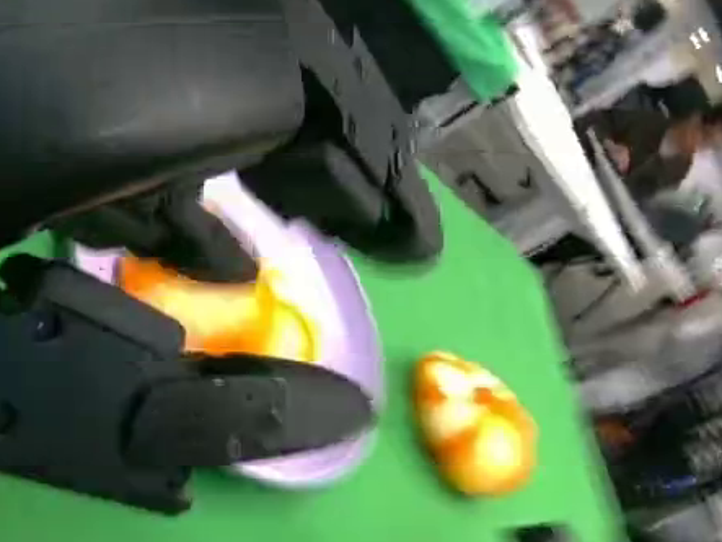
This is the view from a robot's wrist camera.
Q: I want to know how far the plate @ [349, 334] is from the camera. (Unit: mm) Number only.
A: 374
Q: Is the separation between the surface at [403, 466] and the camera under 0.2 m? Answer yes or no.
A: no
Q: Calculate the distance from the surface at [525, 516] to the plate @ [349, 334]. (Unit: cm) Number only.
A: 22.3
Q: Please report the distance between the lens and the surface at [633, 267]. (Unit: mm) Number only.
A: 1296
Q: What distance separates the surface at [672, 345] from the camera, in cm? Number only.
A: 226.8
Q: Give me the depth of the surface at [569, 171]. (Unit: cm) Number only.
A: 121.0
